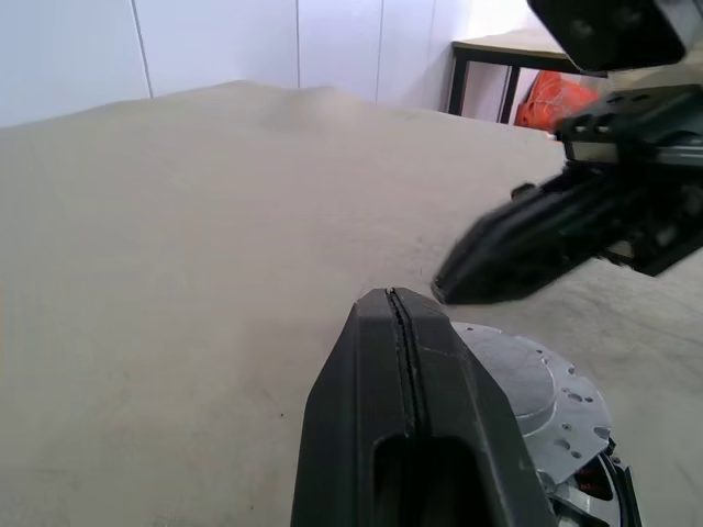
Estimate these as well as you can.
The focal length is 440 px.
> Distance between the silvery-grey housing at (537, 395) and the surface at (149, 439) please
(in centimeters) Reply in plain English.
The silvery-grey housing at (537, 395) and the surface at (149, 439) sit about 12.8 cm from each other.
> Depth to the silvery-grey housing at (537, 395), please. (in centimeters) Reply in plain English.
The camera is separated from the silvery-grey housing at (537, 395) by 13.2 cm.
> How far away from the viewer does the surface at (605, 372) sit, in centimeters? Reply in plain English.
The estimated depth of the surface at (605, 372) from the camera is 17.8 cm.
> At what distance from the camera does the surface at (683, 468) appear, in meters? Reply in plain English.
The camera is separated from the surface at (683, 468) by 0.146 m.
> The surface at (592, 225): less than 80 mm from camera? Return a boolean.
False
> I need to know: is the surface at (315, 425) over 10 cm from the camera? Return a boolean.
False
